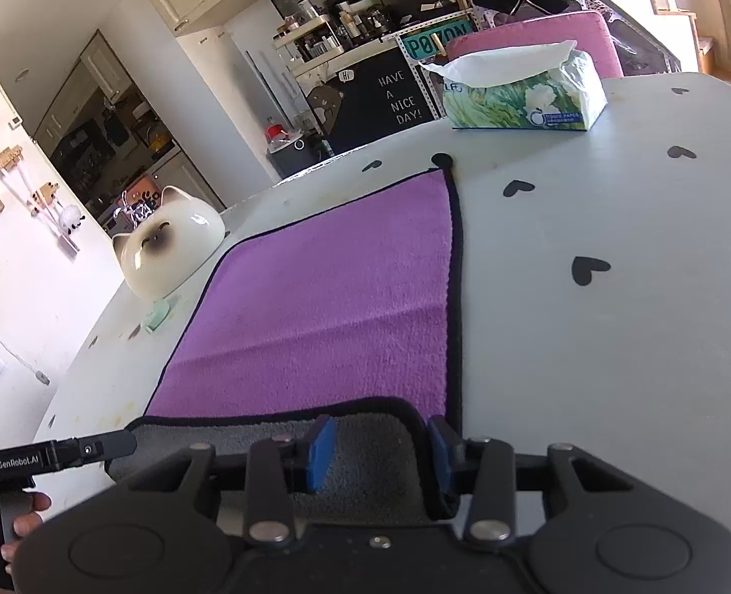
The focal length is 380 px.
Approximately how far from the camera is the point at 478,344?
190mm

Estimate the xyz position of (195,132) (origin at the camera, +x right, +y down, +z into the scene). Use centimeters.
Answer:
(-101.6, -100.0, 193.3)

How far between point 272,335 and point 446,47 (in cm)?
159.4

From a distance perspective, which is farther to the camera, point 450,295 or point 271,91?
point 271,91

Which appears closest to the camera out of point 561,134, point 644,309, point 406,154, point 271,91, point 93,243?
point 644,309

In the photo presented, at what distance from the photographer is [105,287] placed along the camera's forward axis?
1128 millimetres

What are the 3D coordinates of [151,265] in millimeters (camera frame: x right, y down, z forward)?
(-296, -49, 462)

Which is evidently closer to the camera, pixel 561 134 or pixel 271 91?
pixel 561 134

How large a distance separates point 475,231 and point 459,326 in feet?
0.297

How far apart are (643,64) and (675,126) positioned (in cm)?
178.1

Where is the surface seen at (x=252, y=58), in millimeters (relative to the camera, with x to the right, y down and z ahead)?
(-729, -1535, 1974)

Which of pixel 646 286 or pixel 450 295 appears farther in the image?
pixel 450 295

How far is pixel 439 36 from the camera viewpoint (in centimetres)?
141.6

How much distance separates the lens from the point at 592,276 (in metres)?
0.182

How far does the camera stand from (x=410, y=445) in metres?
0.146

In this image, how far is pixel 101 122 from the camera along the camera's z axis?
2.330m

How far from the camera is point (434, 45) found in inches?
56.91

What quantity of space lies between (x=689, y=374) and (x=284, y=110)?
2.500 metres

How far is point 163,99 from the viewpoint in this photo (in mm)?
1779

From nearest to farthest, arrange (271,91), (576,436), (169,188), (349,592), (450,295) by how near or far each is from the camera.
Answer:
1. (349,592)
2. (576,436)
3. (450,295)
4. (169,188)
5. (271,91)

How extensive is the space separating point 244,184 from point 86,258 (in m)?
1.255

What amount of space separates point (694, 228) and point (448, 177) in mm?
217

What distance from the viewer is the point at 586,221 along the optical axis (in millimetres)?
214
